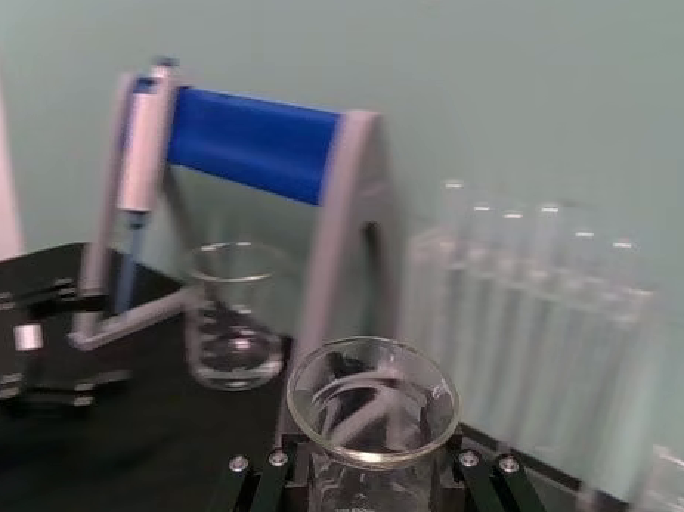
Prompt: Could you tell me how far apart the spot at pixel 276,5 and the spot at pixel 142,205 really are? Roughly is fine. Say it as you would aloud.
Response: twenty-two centimetres

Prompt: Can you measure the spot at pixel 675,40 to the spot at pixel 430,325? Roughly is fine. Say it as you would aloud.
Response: twenty-five centimetres

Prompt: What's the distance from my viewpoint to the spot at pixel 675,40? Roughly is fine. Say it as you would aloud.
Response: thirty-four centimetres

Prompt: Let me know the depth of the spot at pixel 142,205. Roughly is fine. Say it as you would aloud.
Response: fifty centimetres

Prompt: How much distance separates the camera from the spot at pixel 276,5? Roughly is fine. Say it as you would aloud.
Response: fifty-three centimetres

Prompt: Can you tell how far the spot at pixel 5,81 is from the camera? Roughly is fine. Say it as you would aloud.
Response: ninety-three centimetres

